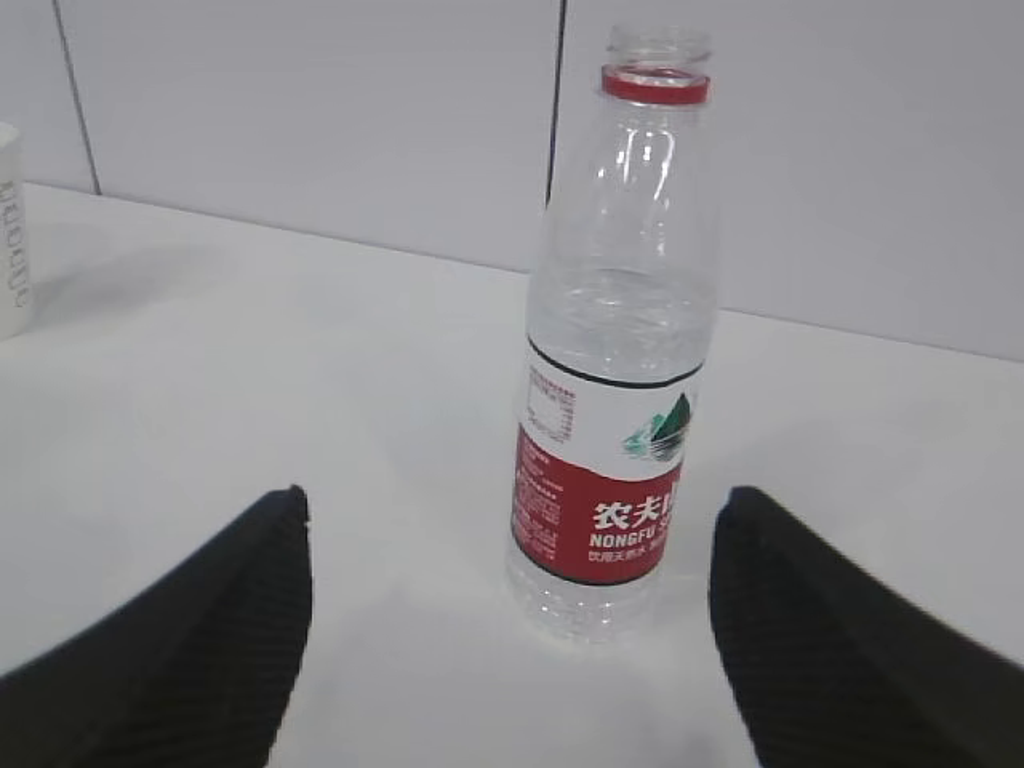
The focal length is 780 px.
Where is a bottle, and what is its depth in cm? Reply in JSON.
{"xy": [624, 284], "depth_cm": 23.9}
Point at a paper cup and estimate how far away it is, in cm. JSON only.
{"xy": [16, 284], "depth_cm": 47.7}
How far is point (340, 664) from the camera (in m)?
0.298
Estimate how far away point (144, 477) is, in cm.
38.1
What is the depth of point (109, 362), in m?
0.467
